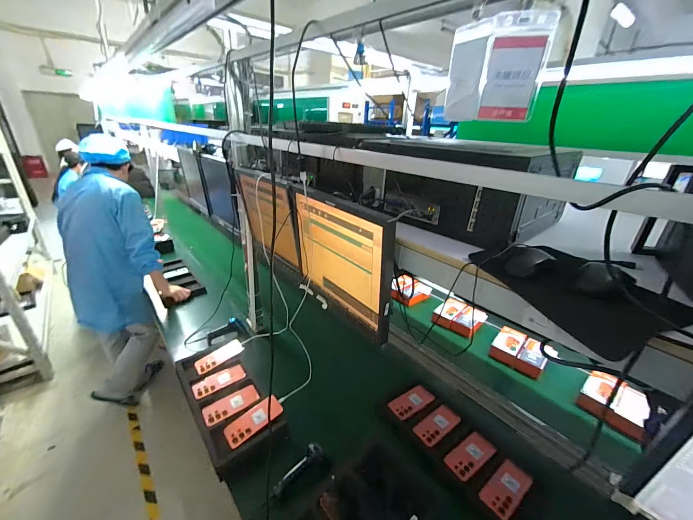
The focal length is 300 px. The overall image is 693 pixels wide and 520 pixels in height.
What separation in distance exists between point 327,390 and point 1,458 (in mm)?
1927

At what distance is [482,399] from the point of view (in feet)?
3.71

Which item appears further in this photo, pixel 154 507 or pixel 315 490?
pixel 154 507

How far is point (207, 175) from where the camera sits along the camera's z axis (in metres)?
1.47

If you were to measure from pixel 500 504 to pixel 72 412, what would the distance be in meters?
2.41

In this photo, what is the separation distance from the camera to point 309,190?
785mm

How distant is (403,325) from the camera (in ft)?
5.13

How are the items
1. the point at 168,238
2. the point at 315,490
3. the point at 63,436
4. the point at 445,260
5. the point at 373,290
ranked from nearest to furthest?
the point at 445,260 → the point at 373,290 → the point at 315,490 → the point at 63,436 → the point at 168,238

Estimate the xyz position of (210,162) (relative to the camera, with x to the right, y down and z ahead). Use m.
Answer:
(-0.652, -0.469, 1.432)

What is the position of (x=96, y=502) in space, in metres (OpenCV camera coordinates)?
(-1.185, 1.147, 1.413)

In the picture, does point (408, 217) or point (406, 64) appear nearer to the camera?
point (408, 217)

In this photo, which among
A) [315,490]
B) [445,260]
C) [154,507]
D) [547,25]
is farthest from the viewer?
[154,507]

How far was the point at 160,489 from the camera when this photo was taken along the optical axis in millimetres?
1434

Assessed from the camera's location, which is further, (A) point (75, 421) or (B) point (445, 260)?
(A) point (75, 421)

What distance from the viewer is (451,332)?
147.8 centimetres

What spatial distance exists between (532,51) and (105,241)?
1913 millimetres

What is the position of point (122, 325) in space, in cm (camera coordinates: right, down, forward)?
(-137.4, 40.5, 183.2)

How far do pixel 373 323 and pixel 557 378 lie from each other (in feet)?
3.22

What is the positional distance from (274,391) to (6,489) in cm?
152.3

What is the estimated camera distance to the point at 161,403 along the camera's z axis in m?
1.78

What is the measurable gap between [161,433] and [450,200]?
193.1cm

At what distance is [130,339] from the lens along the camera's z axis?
1.85 meters

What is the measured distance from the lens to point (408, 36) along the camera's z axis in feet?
4.59
